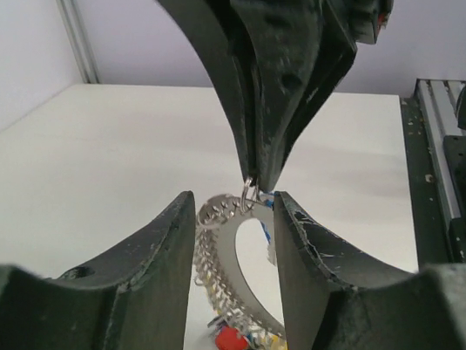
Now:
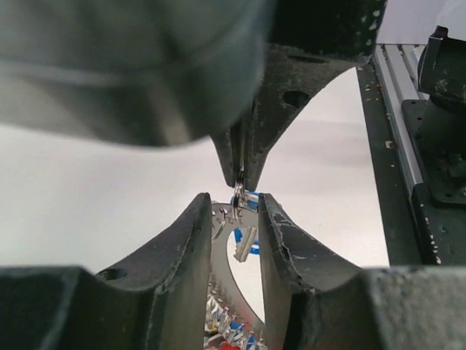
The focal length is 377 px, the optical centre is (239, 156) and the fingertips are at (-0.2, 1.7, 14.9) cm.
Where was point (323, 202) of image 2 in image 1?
[360, 230]
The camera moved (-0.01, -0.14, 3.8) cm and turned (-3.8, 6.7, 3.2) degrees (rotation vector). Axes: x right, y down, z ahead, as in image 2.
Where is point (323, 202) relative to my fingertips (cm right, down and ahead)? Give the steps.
Match in image 1: (360, 230)
Lens distortion: small
With the camera's turn undone = (360, 230) rotated by (3.8, -6.7, -3.2) degrees = (315, 197)
Disparity in x = 315 - 323 = -8 px, too small to triangulate
Depth by eye ≈ 39.4 cm
Right of the camera = (x - centre x) · depth / focal length = (323 - 239) · 39.4 / 377 = 8.8 cm
Down from the camera = (y - centre y) · depth / focal length = (202 - 156) · 39.4 / 377 = 4.8 cm
From the fingertips = (right, down, depth) - fingertips = (8.8, 4.8, 39.4) - (-0.2, 1.7, 14.9) = (9.0, 3.1, 24.5) cm
If I closed now, would that point be between the fingertips? no
